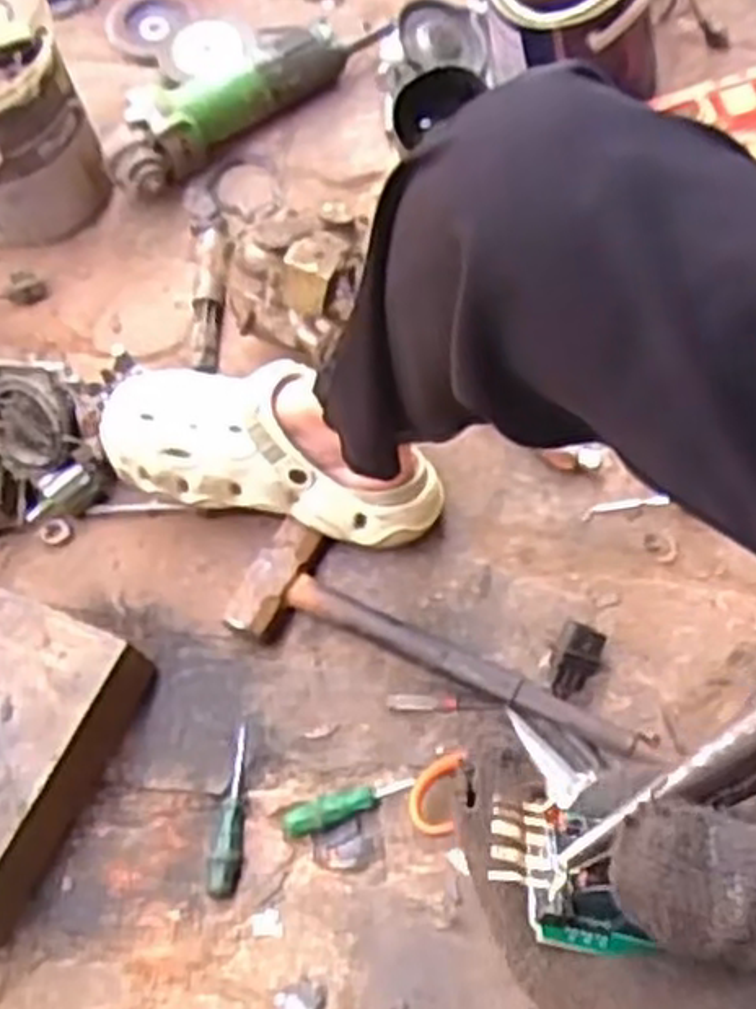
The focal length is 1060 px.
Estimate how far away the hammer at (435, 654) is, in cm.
78.7
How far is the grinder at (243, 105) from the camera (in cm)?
98.3
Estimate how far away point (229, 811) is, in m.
0.75
